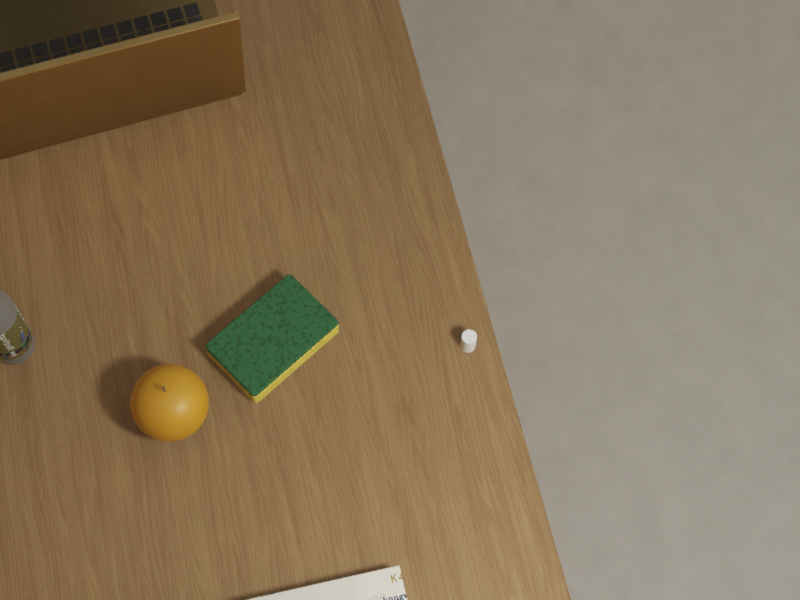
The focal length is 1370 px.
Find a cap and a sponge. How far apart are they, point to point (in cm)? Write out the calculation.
Cap: pixel (468, 341), depth ≈ 136.2 cm
Sponge: pixel (272, 338), depth ≈ 135.8 cm
Gap across the image ≈ 19.4 cm
Depth gap = 136.2 − 135.8 = 0.4 cm
Total distance = √(gap across the image² + depth gap²) = √(19.4² + 0.4²) = 19.4 cm
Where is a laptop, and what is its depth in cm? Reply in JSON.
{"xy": [111, 70], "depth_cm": 133.2}
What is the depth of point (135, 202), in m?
1.45
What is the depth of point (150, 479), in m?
1.32
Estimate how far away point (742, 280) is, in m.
2.19
